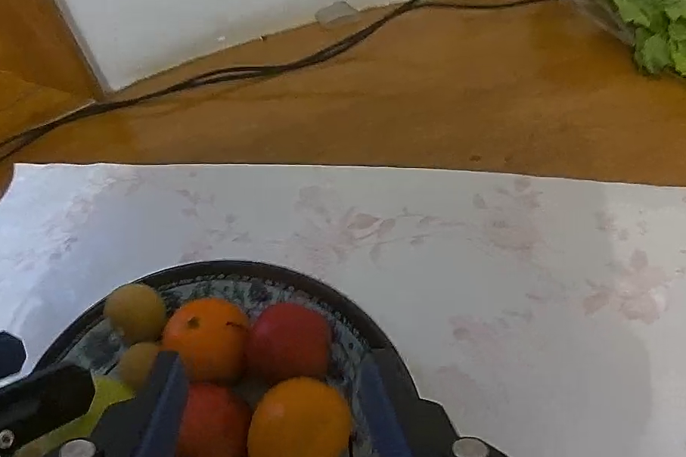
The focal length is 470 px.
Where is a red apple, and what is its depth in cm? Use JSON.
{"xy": [288, 340], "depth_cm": 15.7}
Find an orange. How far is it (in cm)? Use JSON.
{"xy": [205, 336], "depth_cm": 16.6}
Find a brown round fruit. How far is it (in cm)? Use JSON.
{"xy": [135, 309], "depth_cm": 18.3}
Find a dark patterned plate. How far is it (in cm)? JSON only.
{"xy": [246, 268], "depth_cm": 20.1}
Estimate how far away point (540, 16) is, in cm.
32.6
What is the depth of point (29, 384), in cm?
12.0
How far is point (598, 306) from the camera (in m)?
0.160
